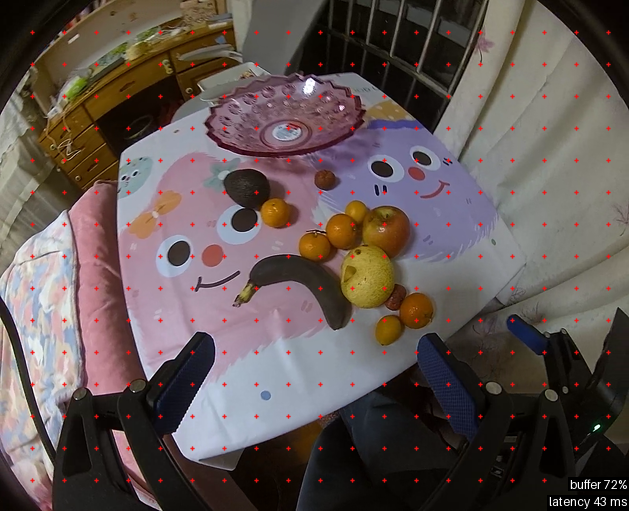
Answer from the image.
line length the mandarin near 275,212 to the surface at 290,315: 5.3in
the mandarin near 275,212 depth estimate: 12.2in
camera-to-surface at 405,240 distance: 11.4in
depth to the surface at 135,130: 41.3in
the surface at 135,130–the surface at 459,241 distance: 69.3in
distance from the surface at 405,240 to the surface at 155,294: 14.0in
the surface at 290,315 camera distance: 11.7in
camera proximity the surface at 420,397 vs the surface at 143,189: the surface at 143,189
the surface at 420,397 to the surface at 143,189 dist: 43.6in
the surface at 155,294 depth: 11.8in
